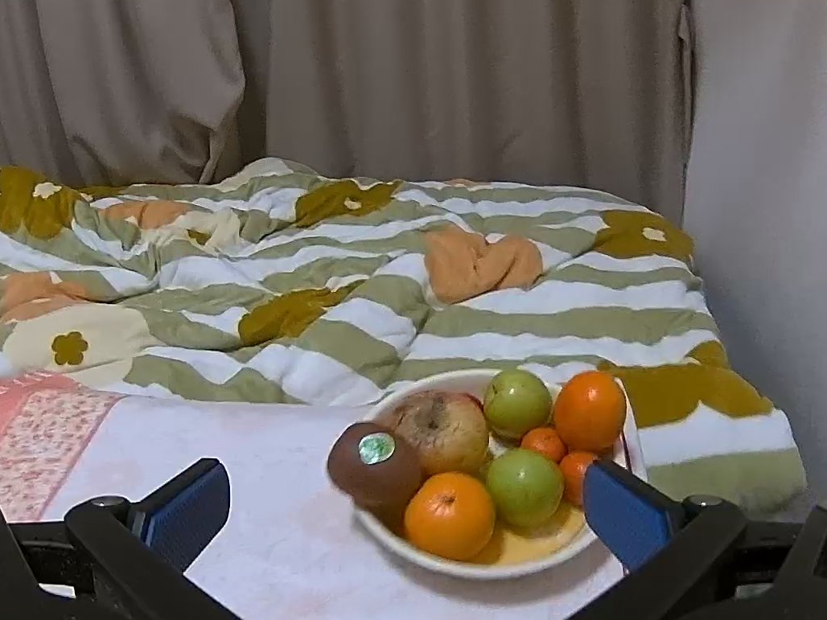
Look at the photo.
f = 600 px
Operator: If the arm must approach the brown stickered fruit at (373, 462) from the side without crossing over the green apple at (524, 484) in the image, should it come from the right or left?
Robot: left
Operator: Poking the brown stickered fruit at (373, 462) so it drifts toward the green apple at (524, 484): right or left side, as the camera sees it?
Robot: left
